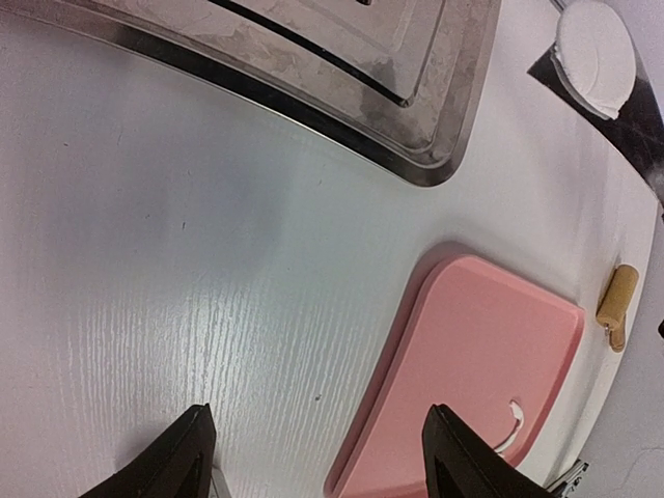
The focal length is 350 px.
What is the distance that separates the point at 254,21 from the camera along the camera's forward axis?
142mm

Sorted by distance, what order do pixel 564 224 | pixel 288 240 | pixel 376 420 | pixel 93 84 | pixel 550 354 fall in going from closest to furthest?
pixel 93 84 < pixel 288 240 < pixel 376 420 < pixel 564 224 < pixel 550 354

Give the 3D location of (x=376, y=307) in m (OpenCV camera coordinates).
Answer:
(0.031, 0.038, 0.201)

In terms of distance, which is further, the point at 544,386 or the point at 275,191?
the point at 544,386

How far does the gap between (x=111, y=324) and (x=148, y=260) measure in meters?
0.035

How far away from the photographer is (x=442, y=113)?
0.197m

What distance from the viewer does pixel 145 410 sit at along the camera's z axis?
0.150m

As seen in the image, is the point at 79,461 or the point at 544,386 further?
the point at 544,386

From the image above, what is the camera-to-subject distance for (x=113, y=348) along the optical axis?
140 mm

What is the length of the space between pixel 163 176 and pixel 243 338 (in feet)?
0.283

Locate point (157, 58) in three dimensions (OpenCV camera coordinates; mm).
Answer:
(-68, -76, 121)

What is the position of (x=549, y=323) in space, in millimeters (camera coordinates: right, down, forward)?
(236, 84, 310)

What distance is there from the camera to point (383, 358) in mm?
211

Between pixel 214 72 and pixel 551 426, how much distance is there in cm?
58.4

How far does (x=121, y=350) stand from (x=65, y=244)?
0.181ft

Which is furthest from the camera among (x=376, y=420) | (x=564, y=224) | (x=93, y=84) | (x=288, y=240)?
(x=564, y=224)

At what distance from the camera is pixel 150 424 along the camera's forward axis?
152mm

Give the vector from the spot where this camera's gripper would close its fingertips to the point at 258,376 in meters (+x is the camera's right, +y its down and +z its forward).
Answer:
(-0.034, 0.019, 0.082)

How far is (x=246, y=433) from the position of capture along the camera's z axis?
178 millimetres

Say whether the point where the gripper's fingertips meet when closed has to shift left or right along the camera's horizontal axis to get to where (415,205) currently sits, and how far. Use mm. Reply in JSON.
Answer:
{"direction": "right", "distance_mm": 54}

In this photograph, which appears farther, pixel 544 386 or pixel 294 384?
pixel 544 386

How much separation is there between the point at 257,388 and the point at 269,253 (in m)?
0.074

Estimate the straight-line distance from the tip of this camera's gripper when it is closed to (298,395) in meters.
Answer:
0.102

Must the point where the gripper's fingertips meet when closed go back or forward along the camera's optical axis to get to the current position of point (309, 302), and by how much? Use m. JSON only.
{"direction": "forward", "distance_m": 0.088}

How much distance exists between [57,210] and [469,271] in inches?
9.61

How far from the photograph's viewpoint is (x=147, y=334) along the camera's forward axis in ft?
0.481

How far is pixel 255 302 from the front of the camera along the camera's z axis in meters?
0.168
